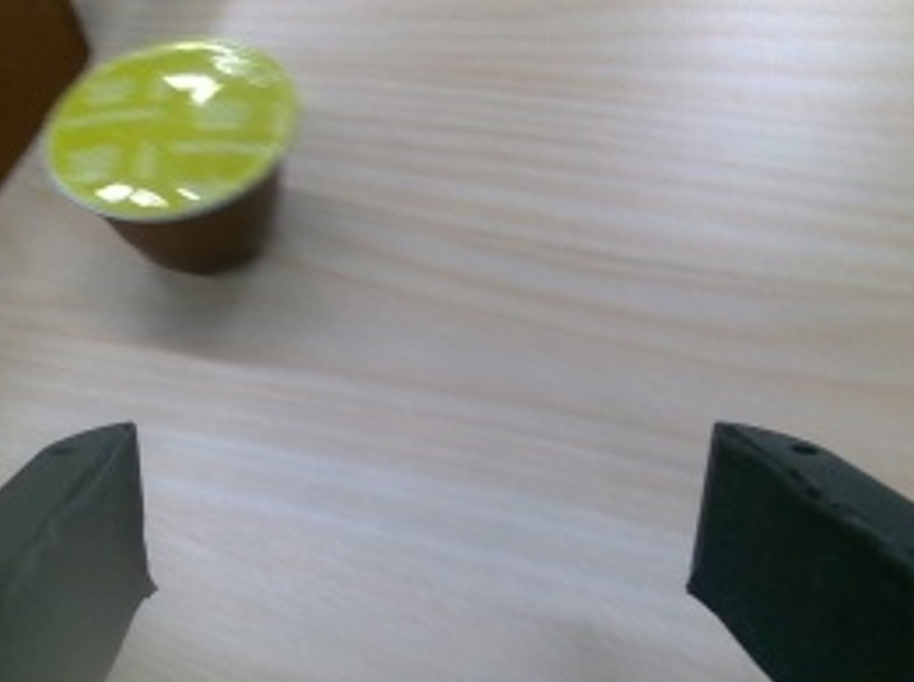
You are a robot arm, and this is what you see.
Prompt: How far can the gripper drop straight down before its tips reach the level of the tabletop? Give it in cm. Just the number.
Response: 4.1

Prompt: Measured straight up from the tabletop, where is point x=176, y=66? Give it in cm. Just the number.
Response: 3.7

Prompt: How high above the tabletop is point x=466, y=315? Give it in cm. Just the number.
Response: 0.0

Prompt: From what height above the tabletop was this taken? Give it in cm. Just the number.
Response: 14.4

